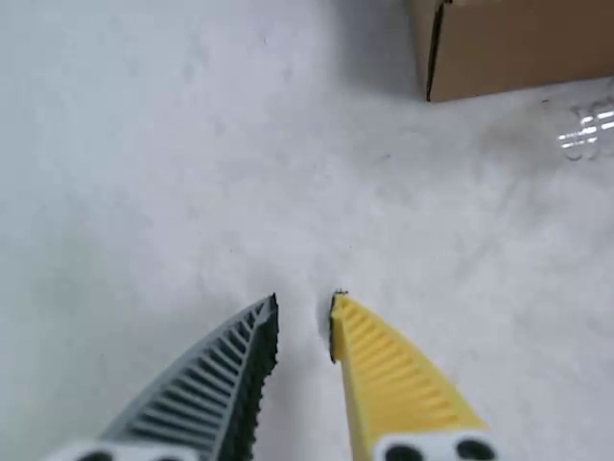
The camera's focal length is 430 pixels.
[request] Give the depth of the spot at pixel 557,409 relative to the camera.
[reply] Somewhere near 5.3 inches.
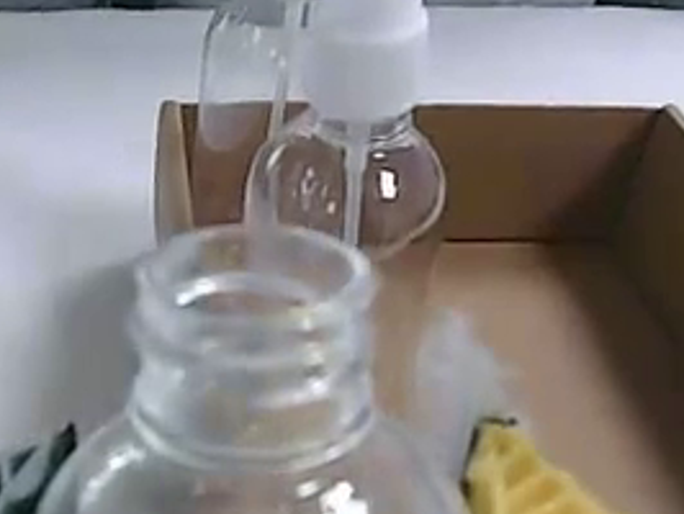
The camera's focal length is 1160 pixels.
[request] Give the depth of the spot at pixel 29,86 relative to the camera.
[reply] Somewhere near 17.9 inches.
